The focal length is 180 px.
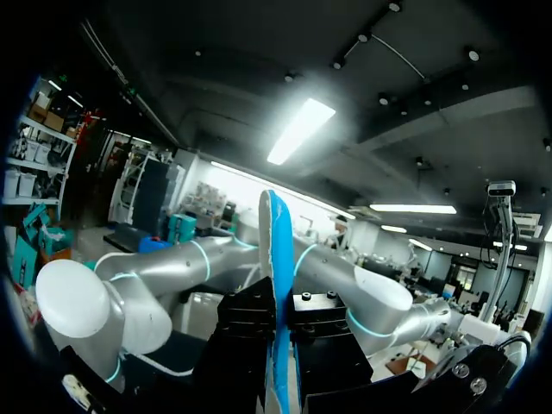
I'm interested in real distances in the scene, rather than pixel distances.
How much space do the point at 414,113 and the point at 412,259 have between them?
450.2cm

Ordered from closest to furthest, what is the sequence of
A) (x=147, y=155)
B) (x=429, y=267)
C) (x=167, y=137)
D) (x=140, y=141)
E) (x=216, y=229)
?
1. (x=216, y=229)
2. (x=147, y=155)
3. (x=140, y=141)
4. (x=167, y=137)
5. (x=429, y=267)

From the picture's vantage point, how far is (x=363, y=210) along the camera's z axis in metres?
6.099

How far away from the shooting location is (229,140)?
5509mm

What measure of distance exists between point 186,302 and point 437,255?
8.599 metres

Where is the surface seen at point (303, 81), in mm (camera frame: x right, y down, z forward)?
(272, -1900, 2101)

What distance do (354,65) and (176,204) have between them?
6501 millimetres

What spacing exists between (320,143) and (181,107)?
3.673 meters

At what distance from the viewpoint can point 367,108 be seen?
2.170m

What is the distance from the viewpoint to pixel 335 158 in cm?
373.5

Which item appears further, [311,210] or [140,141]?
[311,210]

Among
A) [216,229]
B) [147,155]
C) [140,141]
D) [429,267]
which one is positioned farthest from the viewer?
[429,267]

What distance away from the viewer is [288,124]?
203.4 cm

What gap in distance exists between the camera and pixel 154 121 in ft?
10.966

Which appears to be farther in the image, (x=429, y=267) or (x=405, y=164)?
(x=429, y=267)

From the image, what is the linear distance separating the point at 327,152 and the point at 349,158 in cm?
52.7

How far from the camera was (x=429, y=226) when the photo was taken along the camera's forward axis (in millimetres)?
4658

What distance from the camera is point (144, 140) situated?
418.6cm

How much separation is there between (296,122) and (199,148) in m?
5.139

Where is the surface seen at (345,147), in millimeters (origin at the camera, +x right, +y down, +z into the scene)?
(1172, -1280, 3191)

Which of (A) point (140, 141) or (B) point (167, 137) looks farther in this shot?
(B) point (167, 137)

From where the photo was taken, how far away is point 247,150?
6012 mm

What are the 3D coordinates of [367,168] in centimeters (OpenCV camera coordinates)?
(203.0, -109.9, 400.5)
